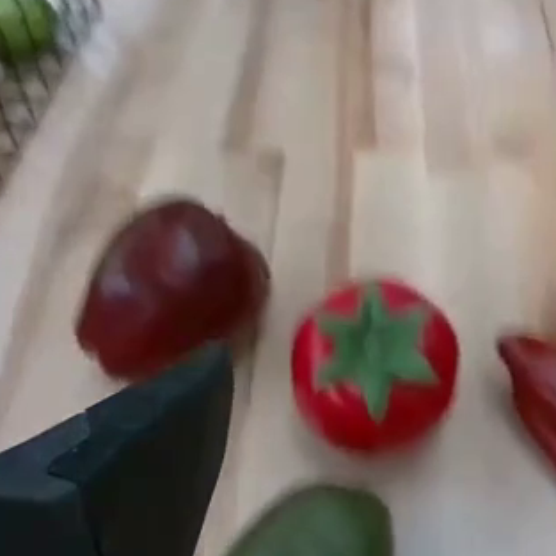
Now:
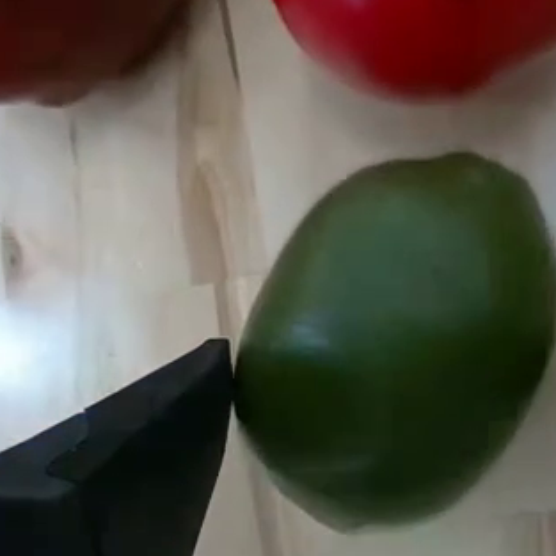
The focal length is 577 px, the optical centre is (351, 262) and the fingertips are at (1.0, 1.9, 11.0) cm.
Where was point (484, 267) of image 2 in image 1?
[359, 550]
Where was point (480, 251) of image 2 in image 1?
[362, 538]
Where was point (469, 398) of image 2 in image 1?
out of view
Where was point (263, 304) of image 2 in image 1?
out of view
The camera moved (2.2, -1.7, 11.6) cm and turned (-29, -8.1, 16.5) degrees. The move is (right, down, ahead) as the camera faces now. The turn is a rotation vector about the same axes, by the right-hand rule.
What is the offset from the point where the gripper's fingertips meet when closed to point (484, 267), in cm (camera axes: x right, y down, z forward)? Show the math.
In image 1: (359, 550)
Lens distortion: small
With the camera's turn undone = (359, 550) rotated by (29, 8.1, -16.5) degrees = (472, 218)
Parallax in y = 218 − 267 = -49 px
Pixels from centre = 218 − 262 = -44 px
Depth = (focal length × move down − pixels from centre × move ahead) ÷ parallax = (577 × (-1.7) − (-44) × 11.6) ÷ (-49) = (-980.9 − (-510.4)) ÷ (-49) = -470.5 ÷ (-49) = 9.6 cm
Right of the camera = (x − centre x) × depth ÷ focal length = (484 − 351) × 9.6 ÷ 577 = 2.2 cm
Down from the camera = (y − centre y) × depth ÷ focal length = (267 − 262) × 9.6 ÷ 577 = 0.1 cm
Offset = (right, down, depth) − fingertips = (2.2, 0.1, 9.6) − (1.0, 1.9, 11.0) = (1.2, -1.8, -1.4) cm
If I closed now, would that point be between the fingertips? no
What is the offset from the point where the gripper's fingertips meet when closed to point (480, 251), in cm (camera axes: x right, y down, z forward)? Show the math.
In image 1: (362, 538)
Lens distortion: too large to triangulate
Depth by eye ≈ 9.1 cm
Right of the camera = (x − centre x) × depth ÷ focal length = (480 − 351) × 9.1 ÷ 577 = 2.0 cm
Down from the camera = (y − centre y) × depth ÷ focal length = (251 − 262) × 9.1 ÷ 577 = -0.2 cm
Offset = (right, down, depth) − fingertips = (2.0, -0.2, 9.1) − (1.0, 1.9, 11.0) = (1.0, -2.1, -1.9) cm
If I closed now, would that point be between the fingertips? no
